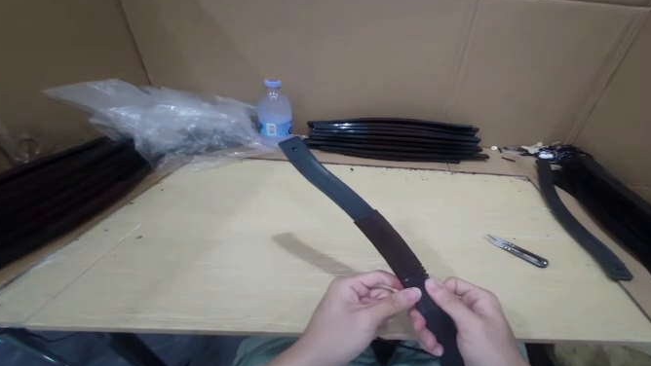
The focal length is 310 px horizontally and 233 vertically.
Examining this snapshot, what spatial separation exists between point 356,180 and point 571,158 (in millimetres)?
538

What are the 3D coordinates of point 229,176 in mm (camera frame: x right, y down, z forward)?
(-177, -20, 645)

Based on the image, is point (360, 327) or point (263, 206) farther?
point (263, 206)

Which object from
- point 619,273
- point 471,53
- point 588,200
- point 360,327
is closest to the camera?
point 360,327

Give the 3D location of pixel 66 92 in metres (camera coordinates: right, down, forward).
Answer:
(-0.434, -0.212, 0.619)

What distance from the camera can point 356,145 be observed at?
0.701 meters

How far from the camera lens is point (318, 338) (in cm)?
27.8

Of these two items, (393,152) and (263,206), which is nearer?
(263,206)

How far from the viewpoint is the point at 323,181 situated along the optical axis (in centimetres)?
32.6

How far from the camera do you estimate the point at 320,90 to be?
749 millimetres

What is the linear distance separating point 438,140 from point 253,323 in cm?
58.3

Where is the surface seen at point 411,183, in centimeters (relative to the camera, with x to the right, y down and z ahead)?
(17.6, 0.2, 60.7)

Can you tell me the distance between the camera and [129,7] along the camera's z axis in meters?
0.689

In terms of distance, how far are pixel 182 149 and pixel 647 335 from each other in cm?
82.1

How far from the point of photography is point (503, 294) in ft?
1.176

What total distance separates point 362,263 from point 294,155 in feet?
0.711

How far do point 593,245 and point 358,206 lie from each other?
0.391m

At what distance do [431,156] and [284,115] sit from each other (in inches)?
14.11

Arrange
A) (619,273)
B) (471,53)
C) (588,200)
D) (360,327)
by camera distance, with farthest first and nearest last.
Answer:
1. (471,53)
2. (588,200)
3. (619,273)
4. (360,327)

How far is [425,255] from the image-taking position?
430mm

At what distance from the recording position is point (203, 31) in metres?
0.694

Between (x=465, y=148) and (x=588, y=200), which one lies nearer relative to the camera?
(x=588, y=200)

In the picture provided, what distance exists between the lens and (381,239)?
305mm
